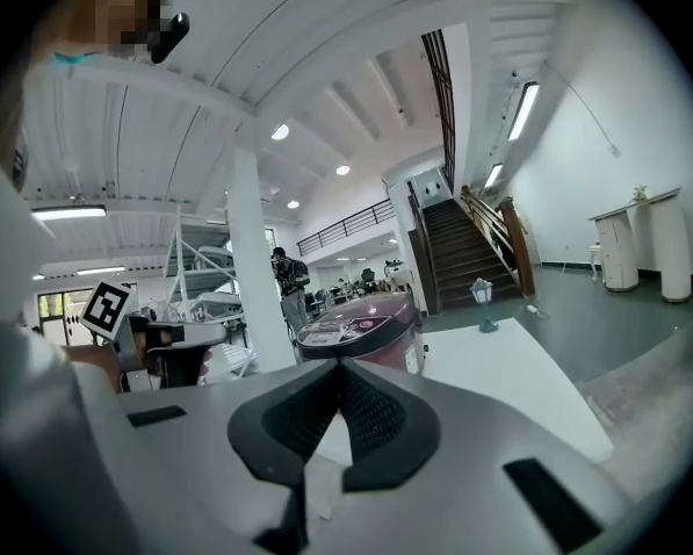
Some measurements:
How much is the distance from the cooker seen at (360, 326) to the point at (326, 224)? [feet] Roughly 26.8 ft
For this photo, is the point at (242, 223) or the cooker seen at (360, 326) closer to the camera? The cooker seen at (360, 326)
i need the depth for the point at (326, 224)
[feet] Roughly 26.3 ft
